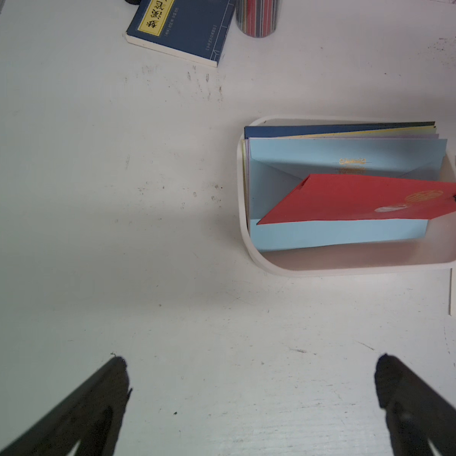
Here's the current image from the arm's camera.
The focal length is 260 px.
| the red envelope near [372, 198]/the light blue envelope near [284, 160] closer to jaws | The red envelope. |
